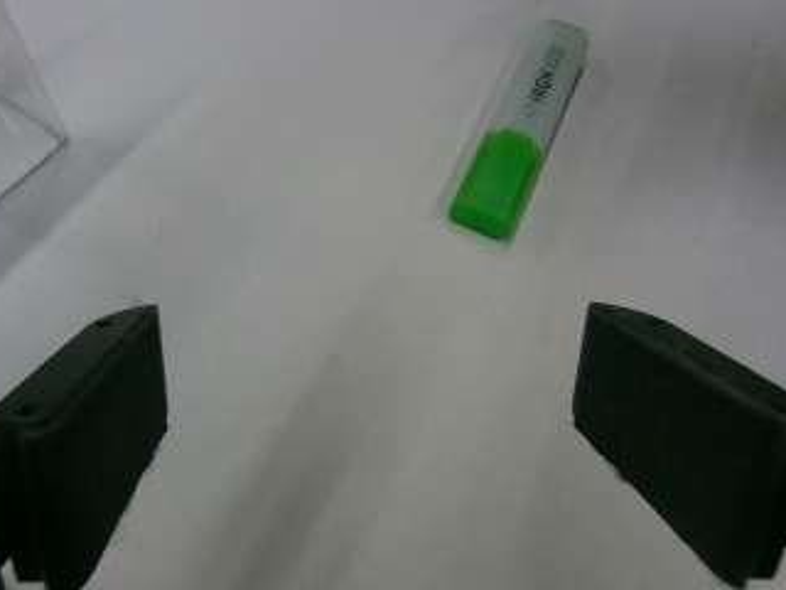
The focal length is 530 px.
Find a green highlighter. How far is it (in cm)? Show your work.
Location: (490, 202)
Edges: (495, 116), (551, 140)
Apparent size = √((551 − 495)² + (140 − 116)²) = 61 px
True size ≈ 2.4 cm
Distance from the camera = focal length × true size / apparent size = 530 × 2.4 / 61 = 20.9 cm
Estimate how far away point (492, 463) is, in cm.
16.1
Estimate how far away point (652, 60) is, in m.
0.254
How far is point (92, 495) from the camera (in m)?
0.070
